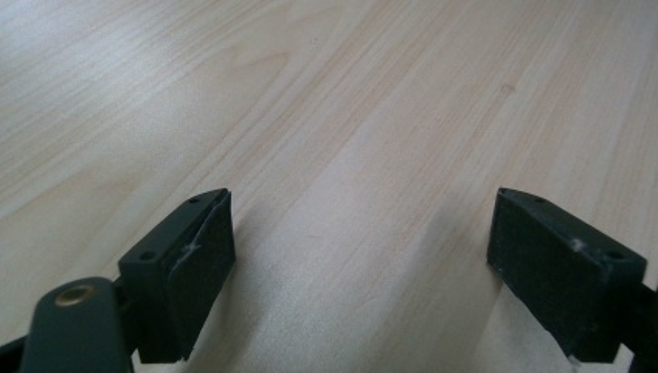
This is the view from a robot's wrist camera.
Is it the spot at pixel (x=315, y=333) or the spot at pixel (x=213, y=188) that's closer to the camera? -> the spot at pixel (x=315, y=333)
Say the depth of the spot at pixel (x=339, y=174). Use mm. -> 120 millimetres
Report the depth value at the spot at pixel (x=502, y=38). Use mm. -> 155 millimetres
What's the distance to the spot at pixel (x=424, y=52) from the camera position? Use mm. -> 150 millimetres
Could you figure out which of the spot at pixel (x=578, y=163) and the spot at pixel (x=168, y=227) is farther away? -> the spot at pixel (x=578, y=163)
